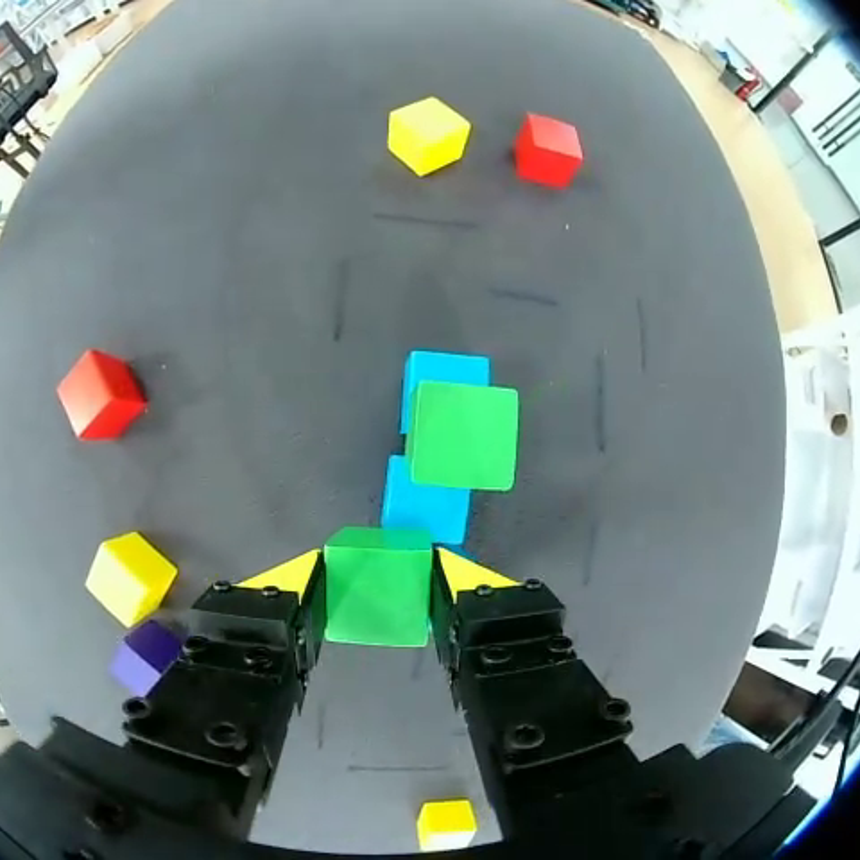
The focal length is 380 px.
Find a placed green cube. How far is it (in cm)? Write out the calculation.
Location: (464, 438)
Endpoints: (410, 431), (519, 441)
Size in pixels = √((519 − 410)² + (441 − 431)²) = 109 px
True size ≈ 3.1 cm
Depth = focal length × true size ÷ size in pixels = 380 × 3.1 ÷ 109 = 10.8 cm
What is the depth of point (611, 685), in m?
0.148
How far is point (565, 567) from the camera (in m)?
0.155
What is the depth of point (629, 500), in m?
0.159
